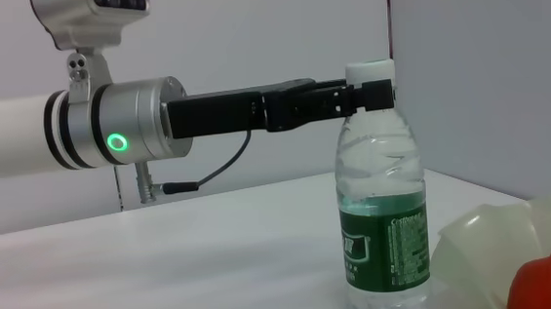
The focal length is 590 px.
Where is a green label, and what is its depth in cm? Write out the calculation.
Pixel: (386, 248)
Opposite edges: (345, 253), (427, 246)
Span in pixels = sqrt((427 - 345)^2 + (253 - 246)^2) = 82 px
Real span: about 5.4 cm
Distance from the camera = focal length * real span / span in pixels = 590 * 5.4 / 82 = 38.9 cm
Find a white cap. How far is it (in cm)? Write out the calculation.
Pixel: (363, 72)
Opposite edges: (345, 72), (394, 72)
Span in pixels = 394 - 345 = 49 px
Real span: about 3.0 cm
Distance from the camera = focal length * real span / span in pixels = 590 * 3.0 / 49 = 36.1 cm
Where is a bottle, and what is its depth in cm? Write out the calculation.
Pixel: (380, 174)
Opposite edges: (341, 223), (425, 216)
Span in pixels = sqrt((425 - 341)^2 + (223 - 216)^2) = 84 px
Real span: about 5.4 cm
Distance from the camera = focal length * real span / span in pixels = 590 * 5.4 / 84 = 37.9 cm
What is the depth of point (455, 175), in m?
0.774
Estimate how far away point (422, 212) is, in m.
0.384
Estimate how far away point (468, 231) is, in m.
0.444
